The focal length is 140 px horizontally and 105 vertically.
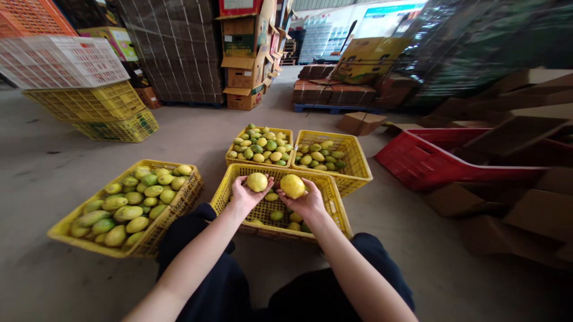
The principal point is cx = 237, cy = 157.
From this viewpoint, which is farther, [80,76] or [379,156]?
[379,156]

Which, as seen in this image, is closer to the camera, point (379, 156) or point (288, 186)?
point (288, 186)

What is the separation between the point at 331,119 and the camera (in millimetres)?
1763

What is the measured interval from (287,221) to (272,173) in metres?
0.331

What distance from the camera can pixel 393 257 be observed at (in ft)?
2.180

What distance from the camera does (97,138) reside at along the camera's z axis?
148.0 centimetres

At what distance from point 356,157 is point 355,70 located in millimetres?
1762

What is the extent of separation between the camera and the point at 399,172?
3.412 feet

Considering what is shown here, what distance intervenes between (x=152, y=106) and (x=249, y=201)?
2547 millimetres

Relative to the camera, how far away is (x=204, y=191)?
35.00 inches

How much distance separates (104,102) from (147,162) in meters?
0.800

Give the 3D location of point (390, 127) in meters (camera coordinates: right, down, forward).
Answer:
(1.688, -0.446, 1.563)

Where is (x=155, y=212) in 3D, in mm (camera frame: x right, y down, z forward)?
(-327, 293, 567)

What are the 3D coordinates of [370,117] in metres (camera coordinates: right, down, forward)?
(1.311, -0.524, 1.396)

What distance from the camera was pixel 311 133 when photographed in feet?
3.401

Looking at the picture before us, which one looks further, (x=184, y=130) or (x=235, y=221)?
(x=184, y=130)

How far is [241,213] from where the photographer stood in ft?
1.015

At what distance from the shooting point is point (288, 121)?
161.1 centimetres

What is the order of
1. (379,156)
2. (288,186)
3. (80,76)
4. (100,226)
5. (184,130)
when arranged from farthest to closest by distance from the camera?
1. (184,130)
2. (379,156)
3. (80,76)
4. (100,226)
5. (288,186)

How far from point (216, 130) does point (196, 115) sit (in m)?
0.658

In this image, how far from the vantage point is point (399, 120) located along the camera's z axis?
5.775ft

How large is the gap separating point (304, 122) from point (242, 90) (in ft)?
2.920

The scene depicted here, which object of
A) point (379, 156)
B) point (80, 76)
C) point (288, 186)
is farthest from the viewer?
point (379, 156)
